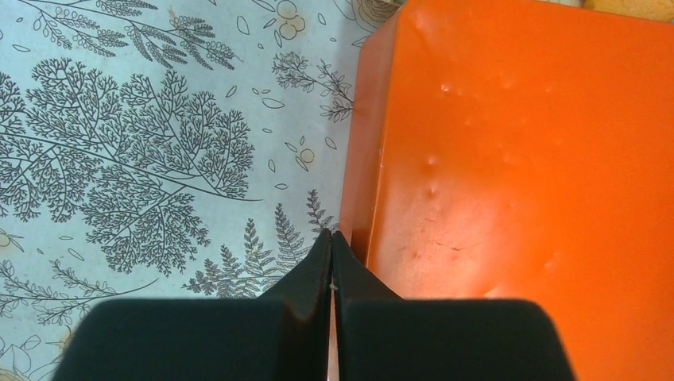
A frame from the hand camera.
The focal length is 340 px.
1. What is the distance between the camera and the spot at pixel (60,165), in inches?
~6.5 in
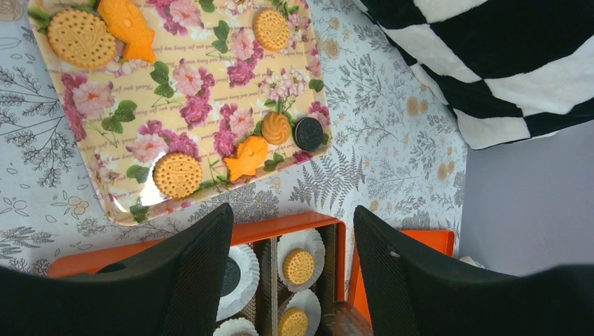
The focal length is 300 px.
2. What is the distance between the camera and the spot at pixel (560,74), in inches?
~16.8 in
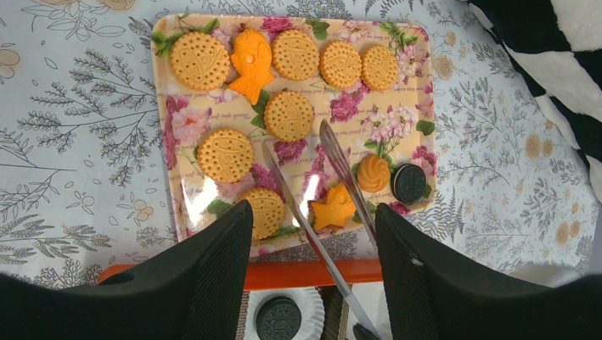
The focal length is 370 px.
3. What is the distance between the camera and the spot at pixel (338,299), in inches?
~14.2 in
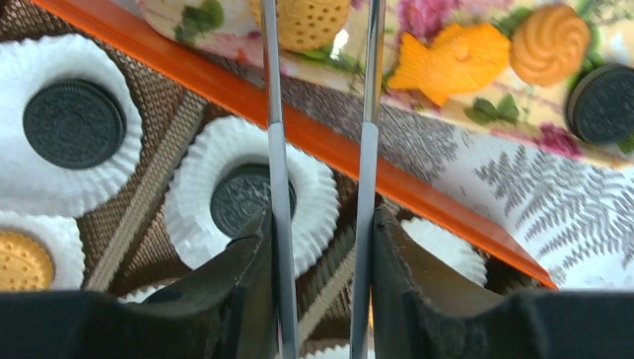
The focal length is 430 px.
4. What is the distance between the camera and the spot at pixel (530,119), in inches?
~9.6 in
